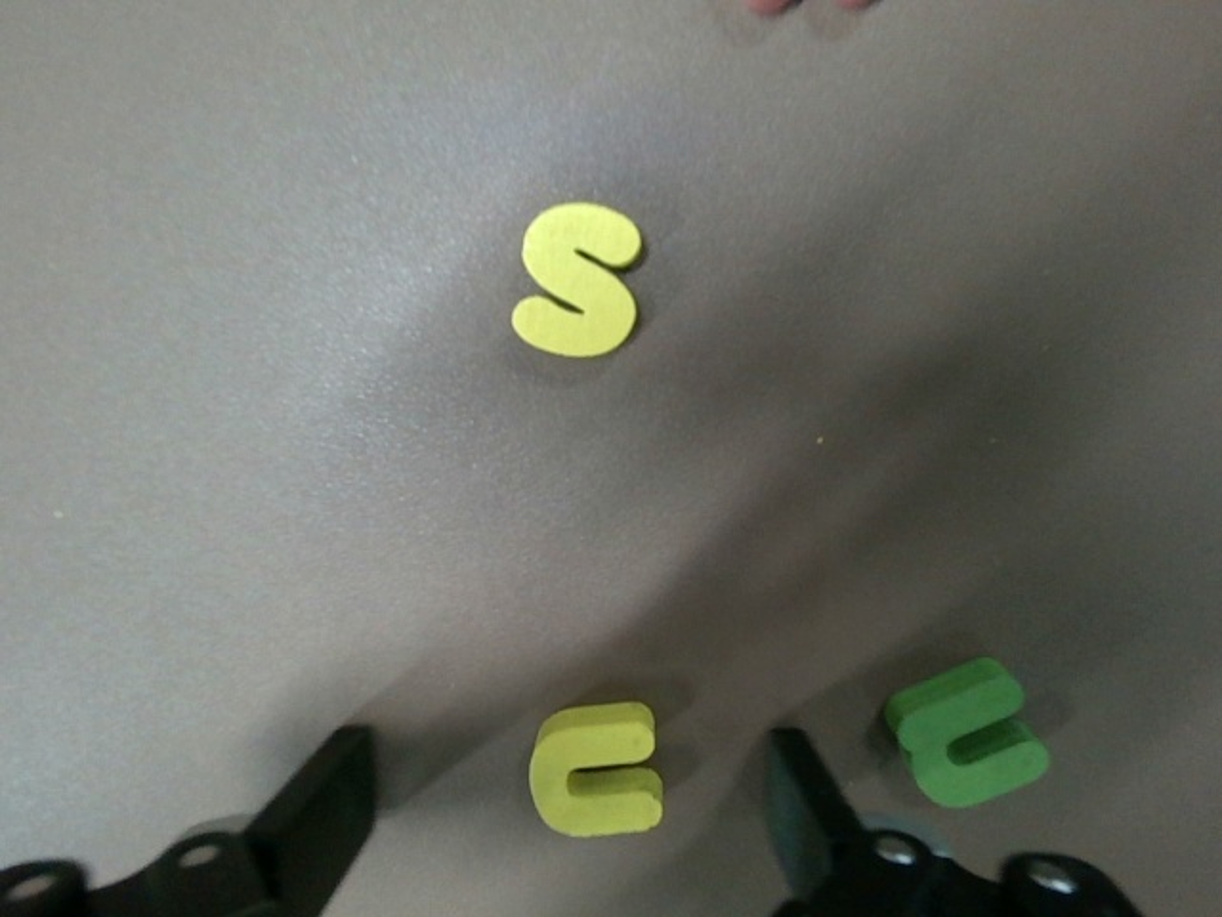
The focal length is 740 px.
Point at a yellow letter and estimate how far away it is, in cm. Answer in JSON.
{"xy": [575, 239], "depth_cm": 11.8}
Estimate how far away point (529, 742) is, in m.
0.142
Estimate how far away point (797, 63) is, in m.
0.119
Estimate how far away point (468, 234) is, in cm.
12.4
